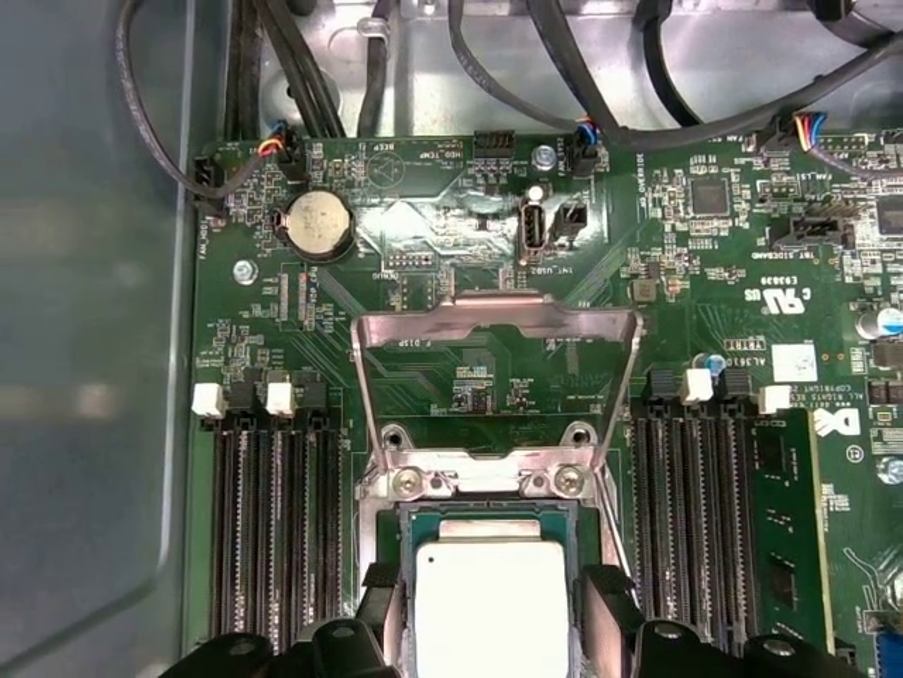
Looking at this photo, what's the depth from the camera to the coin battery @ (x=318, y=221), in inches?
Roughly 7 inches.
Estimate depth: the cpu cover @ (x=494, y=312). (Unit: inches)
Roughly 4 inches.
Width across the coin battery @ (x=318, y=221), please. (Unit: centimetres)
Roughly 2 centimetres.
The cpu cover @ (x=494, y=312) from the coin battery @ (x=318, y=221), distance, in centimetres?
Roughly 8 centimetres.
